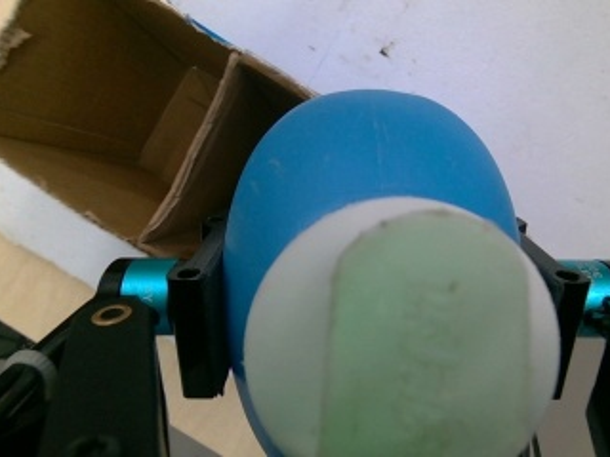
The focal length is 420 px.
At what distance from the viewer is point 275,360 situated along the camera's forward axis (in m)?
0.062

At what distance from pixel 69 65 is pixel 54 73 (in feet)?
0.035

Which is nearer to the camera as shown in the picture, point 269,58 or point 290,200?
point 290,200

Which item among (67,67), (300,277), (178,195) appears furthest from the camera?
(67,67)

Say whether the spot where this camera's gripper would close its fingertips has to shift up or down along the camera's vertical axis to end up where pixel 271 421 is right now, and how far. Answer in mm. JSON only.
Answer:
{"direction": "down", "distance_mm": 21}

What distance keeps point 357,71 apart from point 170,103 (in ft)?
0.517

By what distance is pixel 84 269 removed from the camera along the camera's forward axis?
0.376m

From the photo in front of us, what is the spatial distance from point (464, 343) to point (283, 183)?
0.150 feet

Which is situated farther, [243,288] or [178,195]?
[178,195]

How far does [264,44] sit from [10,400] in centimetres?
32.6

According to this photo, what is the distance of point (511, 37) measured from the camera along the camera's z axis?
0.318 meters

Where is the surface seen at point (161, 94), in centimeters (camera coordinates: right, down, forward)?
(-11.4, -10.7, 33.4)

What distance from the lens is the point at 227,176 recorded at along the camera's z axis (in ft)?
0.807

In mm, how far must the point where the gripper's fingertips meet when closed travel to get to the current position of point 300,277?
54

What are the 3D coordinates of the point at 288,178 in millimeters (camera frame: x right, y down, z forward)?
(-3, -10, 84)

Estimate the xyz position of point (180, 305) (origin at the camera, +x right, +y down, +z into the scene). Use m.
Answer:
(-0.025, 0.015, 0.083)

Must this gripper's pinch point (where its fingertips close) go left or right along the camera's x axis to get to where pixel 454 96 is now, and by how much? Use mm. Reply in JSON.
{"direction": "right", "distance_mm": 106}

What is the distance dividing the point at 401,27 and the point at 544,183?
17.0cm

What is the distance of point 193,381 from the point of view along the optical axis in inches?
3.40

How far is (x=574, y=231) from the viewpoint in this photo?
1.065 ft

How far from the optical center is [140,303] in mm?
79

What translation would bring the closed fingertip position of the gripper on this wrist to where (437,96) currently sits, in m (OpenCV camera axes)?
(0.092, -0.114, 0.215)

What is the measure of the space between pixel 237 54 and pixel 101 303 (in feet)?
0.438

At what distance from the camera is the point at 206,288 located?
8.4 centimetres

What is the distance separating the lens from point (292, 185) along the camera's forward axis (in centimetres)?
8.3

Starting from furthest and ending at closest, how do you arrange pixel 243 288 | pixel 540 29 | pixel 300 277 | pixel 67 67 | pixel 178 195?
pixel 540 29 > pixel 67 67 > pixel 178 195 > pixel 243 288 > pixel 300 277

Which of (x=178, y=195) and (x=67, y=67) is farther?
(x=67, y=67)
